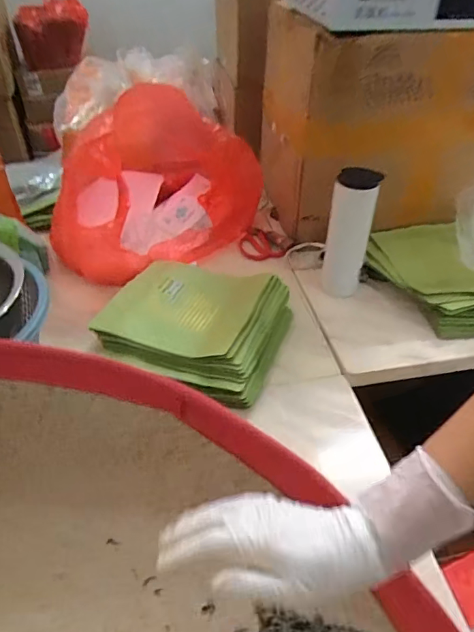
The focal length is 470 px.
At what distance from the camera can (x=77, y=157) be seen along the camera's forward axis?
0.786m

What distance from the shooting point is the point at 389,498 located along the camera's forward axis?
0.350 meters

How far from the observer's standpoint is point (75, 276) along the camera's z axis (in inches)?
34.52

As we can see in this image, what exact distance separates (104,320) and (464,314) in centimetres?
57.8

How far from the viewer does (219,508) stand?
1.269ft

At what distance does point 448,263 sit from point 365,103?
1.102ft

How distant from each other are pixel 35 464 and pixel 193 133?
76.4cm

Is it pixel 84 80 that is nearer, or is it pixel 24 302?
pixel 24 302

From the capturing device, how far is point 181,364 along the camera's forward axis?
68.1 cm

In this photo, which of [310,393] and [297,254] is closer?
[310,393]

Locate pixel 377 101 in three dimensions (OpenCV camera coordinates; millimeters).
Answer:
(237, -362, 800)

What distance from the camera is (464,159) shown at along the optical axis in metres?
0.942

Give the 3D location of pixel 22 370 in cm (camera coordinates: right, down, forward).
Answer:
(-22.9, 5.8, 50.5)

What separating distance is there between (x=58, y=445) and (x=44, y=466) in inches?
1.04

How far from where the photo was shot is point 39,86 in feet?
7.228

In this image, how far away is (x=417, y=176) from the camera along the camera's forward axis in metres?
0.928

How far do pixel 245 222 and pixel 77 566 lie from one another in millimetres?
776

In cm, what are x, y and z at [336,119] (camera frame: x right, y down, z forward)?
(16.5, -32.6, 78.6)

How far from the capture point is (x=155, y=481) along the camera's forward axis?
537mm

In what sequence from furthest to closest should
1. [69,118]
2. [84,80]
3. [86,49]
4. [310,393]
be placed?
1. [86,49]
2. [84,80]
3. [69,118]
4. [310,393]

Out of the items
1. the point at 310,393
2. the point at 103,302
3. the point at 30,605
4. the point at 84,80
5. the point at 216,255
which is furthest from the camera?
the point at 84,80

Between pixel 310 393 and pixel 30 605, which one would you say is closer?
pixel 30 605

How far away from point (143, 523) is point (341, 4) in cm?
80.8
